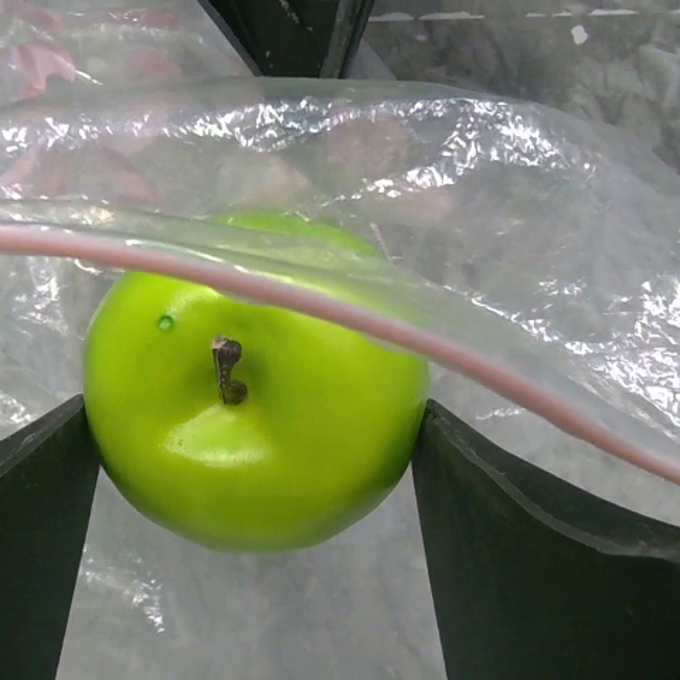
**Question:** Looking at the green apple, how wide is it, in centimeters?
**Answer:** 6.7 centimetres

**Question:** How far from the camera would you say the green apple is, in centimeters?
**Answer:** 11.7 centimetres

